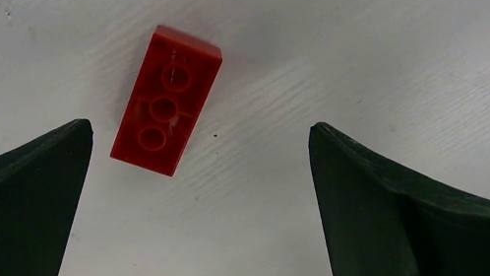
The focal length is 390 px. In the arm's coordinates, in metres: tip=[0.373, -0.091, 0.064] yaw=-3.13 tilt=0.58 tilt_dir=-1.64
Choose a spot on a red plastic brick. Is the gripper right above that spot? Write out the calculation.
Red plastic brick: at (181, 64)
Where the gripper would land: (196, 106)
Error right in the picture ~ -0.006 m
Error up in the picture ~ 0.019 m
Picture right, in the arm's axes = (cos(yaw), sin(yaw)) = (cos(-3.13), sin(-3.13)) = (-1.000, -0.012)
Picture up, in the arm's axes = (-sin(yaw), cos(yaw)) = (0.012, -1.000)
Move = error right * picture right + error up * picture up = -0.006 * (-1.000, -0.012) + 0.019 * (0.012, -1.000) = (0.006, -0.019) m
New position = tip + move = (0.373, -0.091) + (0.006, -0.019) = (0.379, -0.110) m
Distance to move = sqrt(0.006**2 + (-0.019)**2) = 0.01992 m
Lined up (within 0.02 m)? 0.01992 < 0.02, so yes
